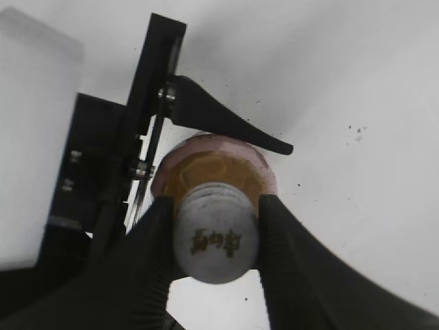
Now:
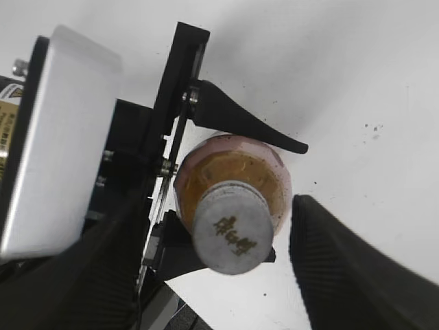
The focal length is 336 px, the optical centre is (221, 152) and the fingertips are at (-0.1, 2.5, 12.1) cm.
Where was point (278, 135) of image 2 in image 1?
[262, 135]
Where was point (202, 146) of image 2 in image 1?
[182, 147]
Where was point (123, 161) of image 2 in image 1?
[94, 162]
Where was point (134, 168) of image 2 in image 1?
[106, 171]
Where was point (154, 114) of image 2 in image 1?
[127, 112]
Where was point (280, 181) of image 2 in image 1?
[265, 184]
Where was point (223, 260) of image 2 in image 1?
[205, 267]
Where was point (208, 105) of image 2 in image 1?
[187, 103]
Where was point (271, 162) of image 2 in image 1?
[255, 163]
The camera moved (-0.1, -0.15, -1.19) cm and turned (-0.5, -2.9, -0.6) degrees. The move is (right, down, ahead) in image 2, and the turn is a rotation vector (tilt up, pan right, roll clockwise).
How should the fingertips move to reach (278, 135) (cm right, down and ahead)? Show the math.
Same point in image 1: (262, 135)
Lens distortion: small
With the camera's turn undone = (262, 135) rotated by (0.5, 2.9, 0.6) degrees = (280, 132)
Parallax in y = 132 - 135 = -3 px, too small to triangulate
Estimated depth ≈ 19.1 cm
Right of the camera = (x - centre x) · depth / focal length = (278 - 221) · 19.1 / 336 = 3.2 cm
Down from the camera = (y - centre y) · depth / focal length = (135 - 152) · 19.1 / 336 = -1.0 cm
Offset = (right, down, depth) - fingertips = (3.2, -1.0, 19.1) - (-0.1, 2.5, 12.1) = (3.3, -3.5, 7.0) cm
If I closed now, would that point be between the fingertips? no
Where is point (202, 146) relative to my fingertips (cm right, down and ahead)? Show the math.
Same point in image 1: (182, 147)
Lens distortion: small
With the camera's turn undone = (182, 147) rotated by (0.5, 2.9, 0.6) degrees = (199, 144)
Parallax in x = 199 - 202 = -3 px, too small to triangulate
Estimated depth ≈ 18.1 cm
Right of the camera = (x - centre x) · depth / focal length = (202 - 221) · 18.1 / 336 = -1.0 cm
Down from the camera = (y - centre y) · depth / focal length = (146 - 152) · 18.1 / 336 = -0.3 cm
Offset = (right, down, depth) - fingertips = (-1.0, -0.3, 18.1) - (-0.1, 2.5, 12.1) = (-0.9, -2.8, 6.0) cm
If I closed now, would that point be between the fingertips? no
